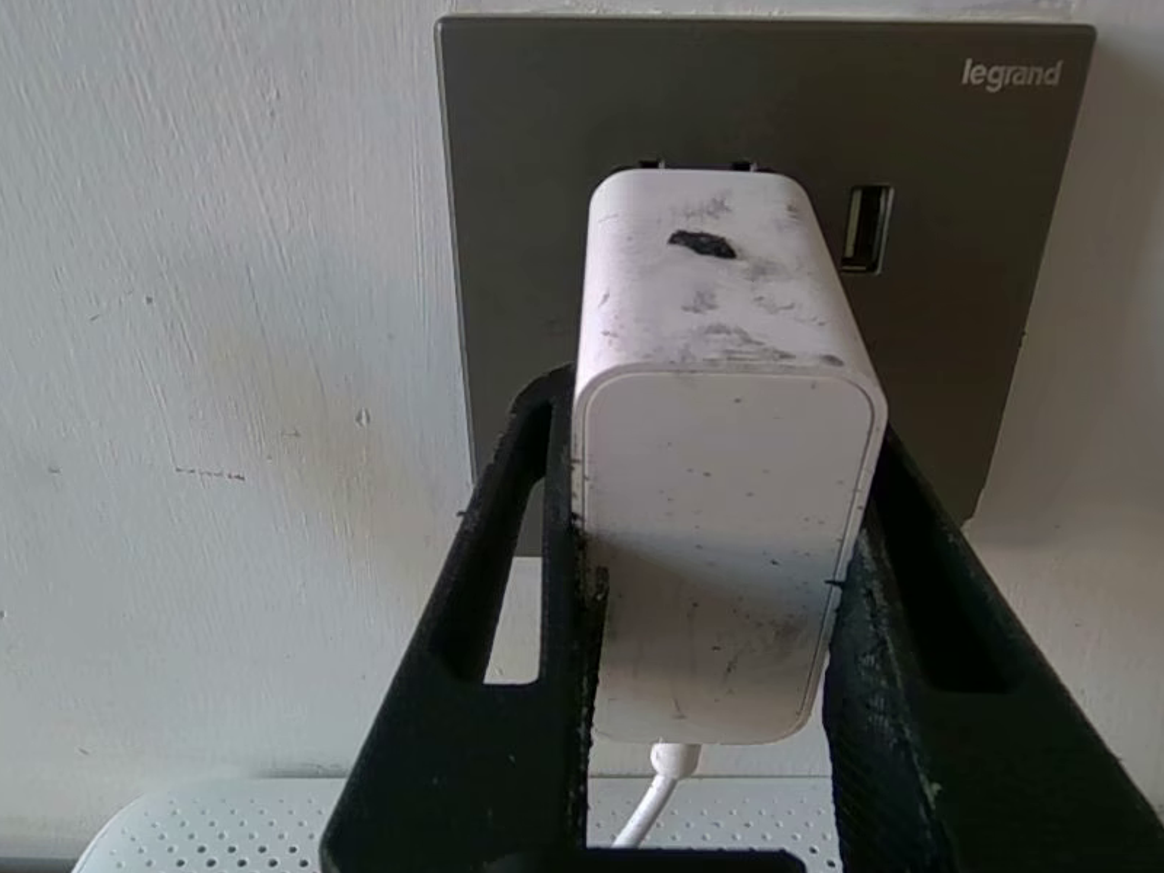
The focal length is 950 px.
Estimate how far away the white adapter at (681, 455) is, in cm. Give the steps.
True size: about 3.0 cm
Edge pixels: (573, 452), (874, 463)
Size in pixels = sqrt((874 - 573)^2 + (463 - 452)^2) = 301 px
Distance from the camera = focal length * true size / size in pixels = 950 * 3.0 / 301 = 9.5 cm
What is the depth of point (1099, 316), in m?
0.164
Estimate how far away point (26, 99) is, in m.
0.155
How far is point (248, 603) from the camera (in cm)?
20.6
